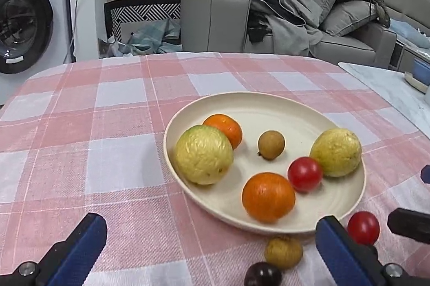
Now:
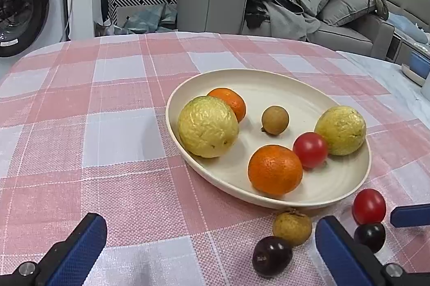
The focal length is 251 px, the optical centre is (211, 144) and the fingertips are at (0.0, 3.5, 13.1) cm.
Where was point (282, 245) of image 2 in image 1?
[272, 270]
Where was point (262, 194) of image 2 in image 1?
[254, 221]
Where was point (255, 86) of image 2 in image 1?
[254, 109]
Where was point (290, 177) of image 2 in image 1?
[281, 204]
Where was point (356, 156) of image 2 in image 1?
[352, 177]
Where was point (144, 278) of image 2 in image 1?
out of view
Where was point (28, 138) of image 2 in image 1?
[34, 163]
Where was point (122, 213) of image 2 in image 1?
[123, 238]
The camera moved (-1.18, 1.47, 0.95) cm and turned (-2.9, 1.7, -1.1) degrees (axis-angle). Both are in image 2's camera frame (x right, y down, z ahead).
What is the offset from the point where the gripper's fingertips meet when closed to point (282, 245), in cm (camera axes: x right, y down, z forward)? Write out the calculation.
Match in image 1: (272, 270)
Lens distortion: large, but it has little effect on this depth
With the camera's turn undone = (272, 270) rotated by (2.9, -1.7, 1.1) degrees = (261, 255)
Parallax in x = 261 - 282 = -21 px
Pixels from centre = 261 - 211 = 50 px
Depth = (focal length · move right - pixels from centre · move ahead) / parallax = (251 · (-1.18) - 50 · 0.95) / (-21) = (-296.18 - 47.5) / (-21) = -343.68 / (-21) = 16.4 cm
Right of the camera ≈ 5.1 cm
Down from the camera ≈ 7.2 cm
From the fingertips = (right, down, depth) - fingertips = (5.1, 7.2, 16.4) - (0.0, 3.5, 13.1) = (5.1, 3.7, 3.3) cm
Between the fingers? no
